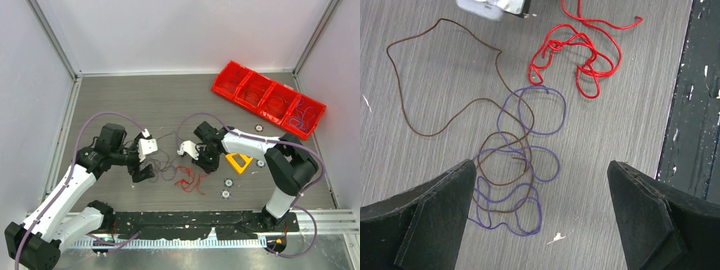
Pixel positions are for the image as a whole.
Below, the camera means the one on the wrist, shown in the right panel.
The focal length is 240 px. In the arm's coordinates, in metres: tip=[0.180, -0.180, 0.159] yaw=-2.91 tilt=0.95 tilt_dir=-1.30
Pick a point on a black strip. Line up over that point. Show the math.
Black strip: at (717, 112)
Going straight down, the gripper lands at: (553, 159)
Error right in the picture ≈ 0.201 m
Error up in the picture ≈ 0.058 m
Picture right, in the arm's axes = (cos(yaw), sin(yaw)) = (cos(-2.91), sin(-2.91)) = (-0.973, -0.230)
Picture up, in the arm's axes = (-sin(yaw), cos(yaw)) = (0.230, -0.973)
Move = error right × picture right + error up × picture up = 0.201 × (-0.973, -0.230) + 0.058 × (0.230, -0.973) = (-0.182, -0.103) m
Target = tip + move = (0.180, -0.180) + (-0.182, -0.103) = (-0.002, -0.283) m
Distance to move = √((-0.182)² + (-0.103)²) = 0.209 m
Lined up before the move (within 0.02 m)? 0.209 ≥ 0.02, so no
